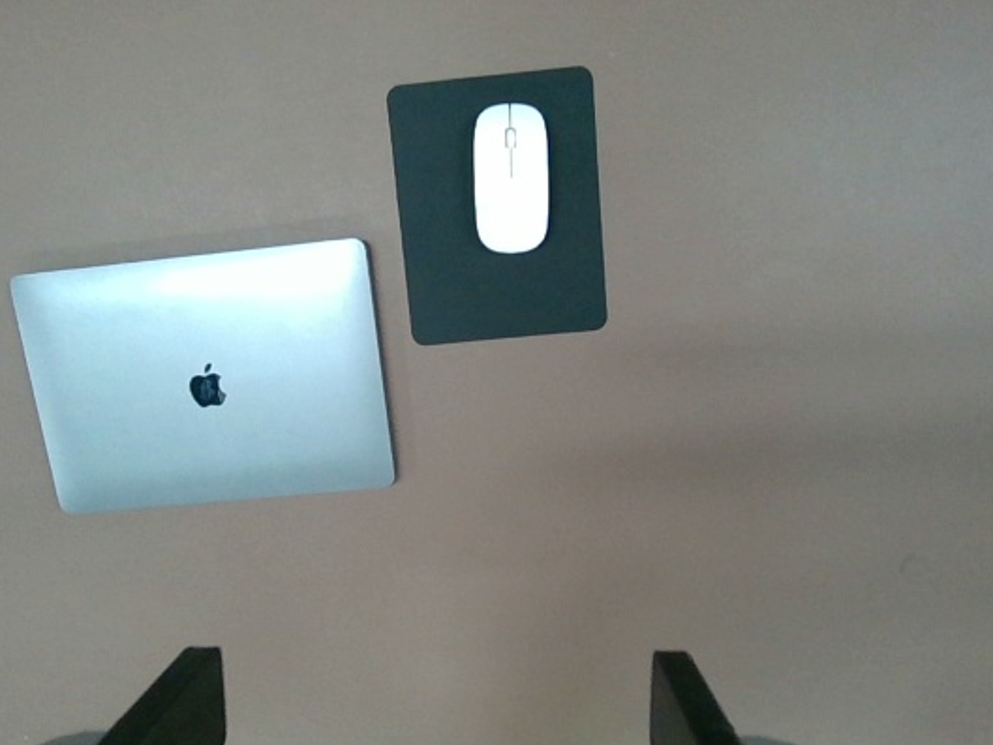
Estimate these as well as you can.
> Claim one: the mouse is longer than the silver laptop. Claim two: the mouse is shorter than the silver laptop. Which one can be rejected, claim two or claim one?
claim one
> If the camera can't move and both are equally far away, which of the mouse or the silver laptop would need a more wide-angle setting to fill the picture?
the silver laptop
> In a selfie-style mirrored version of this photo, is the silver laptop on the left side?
no
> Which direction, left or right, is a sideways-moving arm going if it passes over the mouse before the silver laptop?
left
